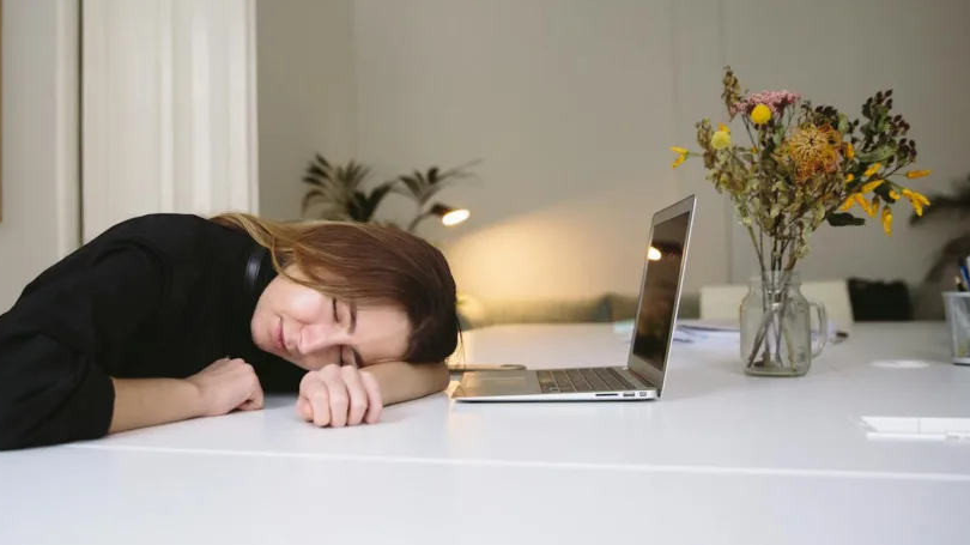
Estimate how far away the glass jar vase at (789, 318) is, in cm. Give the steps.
Edge pixels: (783, 271), (783, 377)
Actual span ~ 18.1 cm
Apparent span = 377 - 271 = 106 px
Focal length ~ 840 px
Distance from the camera = focal length * actual span / apparent span = 840 * 18.1 / 106 = 143.4 cm
